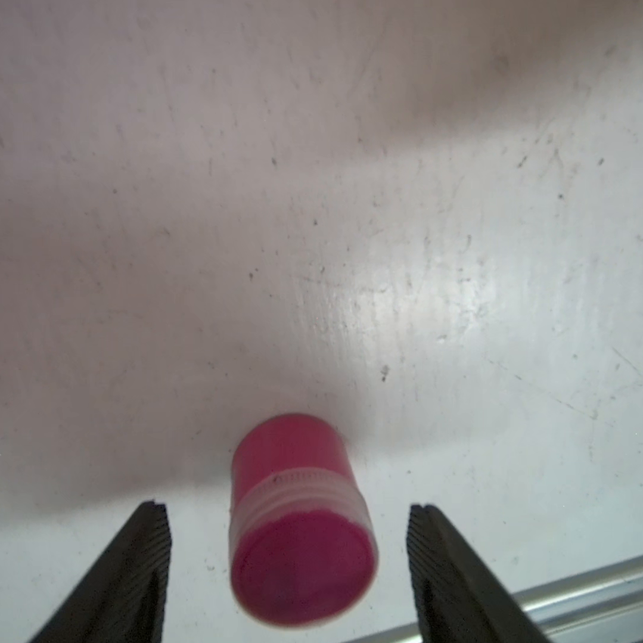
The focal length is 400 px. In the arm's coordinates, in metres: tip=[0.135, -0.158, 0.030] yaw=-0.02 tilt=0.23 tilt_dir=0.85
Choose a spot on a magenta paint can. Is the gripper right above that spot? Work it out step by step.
Magenta paint can: at (300, 525)
Going straight down, the gripper lands at: (301, 528)
Gap right in the image: about -0.001 m
Gap up in the image: about 0.009 m
Image right, in the arm's axes = (cos(yaw), sin(yaw)) = (cos(-0.02), sin(-0.02)) = (1.000, -0.020)
Image up, in the arm's axes = (-sin(yaw), cos(yaw)) = (0.020, 1.000)
Move = gap right * image right + gap up * image up = -0.001 * (1.000, -0.020) + 0.009 * (0.020, 1.000) = (-0.001, 0.009) m
New position = tip + move = (0.135, -0.158) + (-0.001, 0.009) = (0.134, -0.149) m
Distance to move = sqrt((-0.001)^2 + 0.009^2) = 0.009 m
Lined up (within 0.02 m)? 0.009 < 0.02, so yes
